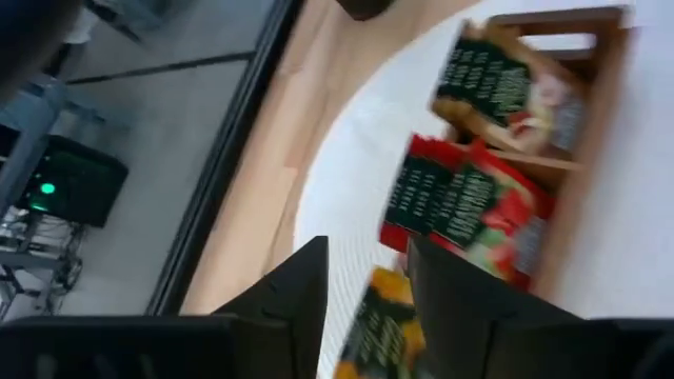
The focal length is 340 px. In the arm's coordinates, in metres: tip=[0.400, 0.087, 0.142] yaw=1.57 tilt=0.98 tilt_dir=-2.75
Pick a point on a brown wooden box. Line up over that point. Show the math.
Brown wooden box: pixel (562, 177)
Spot straight below the gripper: (469, 319)
Error right in the picture ~ 0.069 m
Error up in the picture ~ 0.057 m
Picture right, in the arm's axes = (cos(yaw), sin(yaw)) = (cos(1.57), sin(1.57)) = (0.001, 1.000)
Picture up, in the arm's axes = (-sin(yaw), cos(yaw)) = (-1.000, 0.001)
Move = error right * picture right + error up * picture up = 0.069 * (0.001, 1.000) + 0.057 * (-1.000, 0.001) = (-0.057, 0.069) m
Target = tip + move = (0.400, 0.087) + (-0.057, 0.069) = (0.343, 0.156) m
Length of the move = sqrt((-0.057)**2 + 0.069**2) = 0.089 m
Lined up before moving (within 0.02 m)? 0.089 >= 0.02, so no
